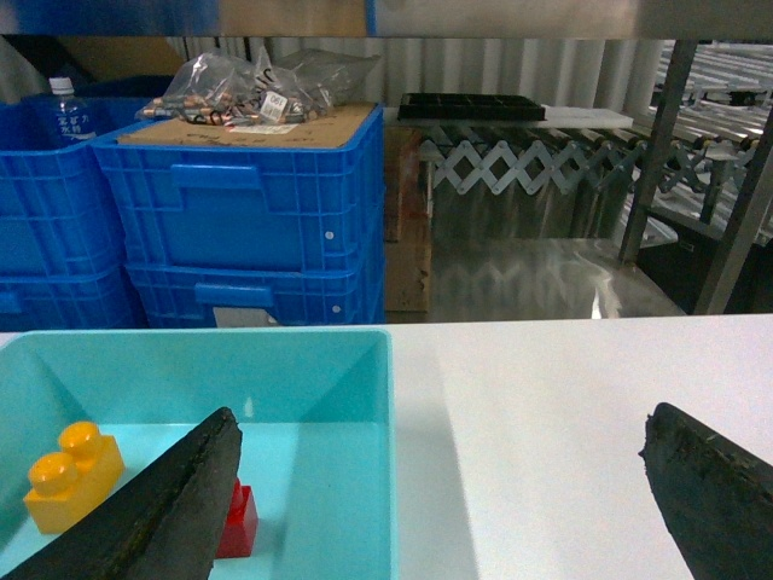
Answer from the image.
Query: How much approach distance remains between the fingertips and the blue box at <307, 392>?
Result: 26.1 cm
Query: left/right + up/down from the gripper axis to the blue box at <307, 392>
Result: Left 9.0 cm and down 22.0 cm
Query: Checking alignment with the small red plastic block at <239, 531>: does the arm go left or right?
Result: Left
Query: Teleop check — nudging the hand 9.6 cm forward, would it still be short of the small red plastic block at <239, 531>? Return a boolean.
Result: True
